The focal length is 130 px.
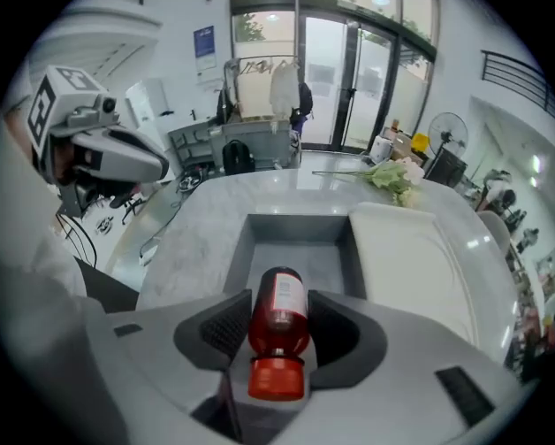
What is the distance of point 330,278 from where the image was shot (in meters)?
0.152

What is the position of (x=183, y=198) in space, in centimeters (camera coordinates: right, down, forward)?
(-123.2, -31.5, 152.5)

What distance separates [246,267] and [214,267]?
5.5cm

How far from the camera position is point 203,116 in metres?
1.578

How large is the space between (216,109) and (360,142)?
8.560 ft

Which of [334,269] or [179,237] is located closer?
[334,269]

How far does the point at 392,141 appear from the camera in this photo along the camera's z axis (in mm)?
1585

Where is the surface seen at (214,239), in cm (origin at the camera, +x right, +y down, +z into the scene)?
(-10.4, 2.7, 20.6)

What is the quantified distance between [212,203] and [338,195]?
0.271 metres

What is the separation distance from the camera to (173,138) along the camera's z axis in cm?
148.3

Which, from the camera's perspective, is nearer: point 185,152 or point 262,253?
point 262,253

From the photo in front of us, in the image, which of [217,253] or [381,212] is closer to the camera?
[381,212]

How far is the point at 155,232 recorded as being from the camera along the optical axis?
3.916 ft

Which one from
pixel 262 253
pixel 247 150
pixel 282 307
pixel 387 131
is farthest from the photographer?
pixel 387 131

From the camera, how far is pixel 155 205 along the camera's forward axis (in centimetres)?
152.4

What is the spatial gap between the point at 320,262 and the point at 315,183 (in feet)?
0.660

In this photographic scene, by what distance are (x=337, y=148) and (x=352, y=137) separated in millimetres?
365

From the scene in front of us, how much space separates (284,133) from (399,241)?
6.259 feet

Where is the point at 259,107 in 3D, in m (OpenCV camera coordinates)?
(-0.286, -1.785, 1.688)

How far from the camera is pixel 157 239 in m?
1.123

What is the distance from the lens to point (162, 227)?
4.028 ft

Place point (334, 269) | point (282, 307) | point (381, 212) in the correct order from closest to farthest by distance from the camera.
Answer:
1. point (282, 307)
2. point (381, 212)
3. point (334, 269)

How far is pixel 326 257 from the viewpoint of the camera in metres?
0.170
